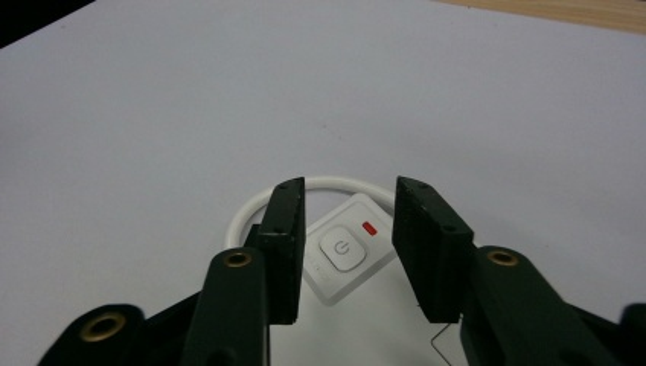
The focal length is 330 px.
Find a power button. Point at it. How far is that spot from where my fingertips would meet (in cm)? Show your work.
Where the fingertips would meet: at (348, 202), depth ~ 11.2 cm
Power button: at (342, 247), depth ~ 12.8 cm
Ahead = object depth - fingertip depth = 12.8 - 11.2 = 1.6 cm
Right of the fingertips ~ -0.1 cm
Down from the fingertips ~ 1.9 cm
Distance = sqrt(ahead**2 + right**2 + down**2) = sqrt(1.6**2 + (-0.1)**2 + 1.9**2) = 2.5 cm
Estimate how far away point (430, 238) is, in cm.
7.7
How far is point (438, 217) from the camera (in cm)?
7.7
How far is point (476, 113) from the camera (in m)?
0.200
